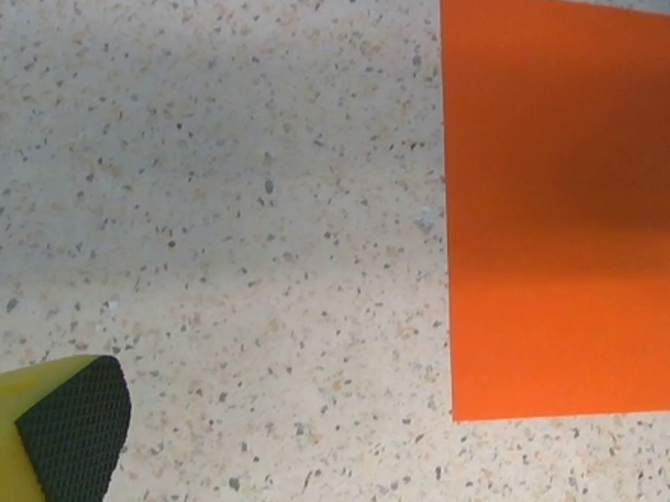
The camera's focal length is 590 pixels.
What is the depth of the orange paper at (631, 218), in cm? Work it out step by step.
Physical size ≈ 18.8 cm
Edge pixels: (625, 11), (637, 410)
Apparent size = √((637 − 625)² + (410 − 11)²) = 399 px
Distance from the camera = focal length × physical size / apparent size = 590 × 18.8 / 399 = 27.8 cm
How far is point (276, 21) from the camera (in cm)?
24.9
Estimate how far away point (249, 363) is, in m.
0.21
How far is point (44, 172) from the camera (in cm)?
21.2
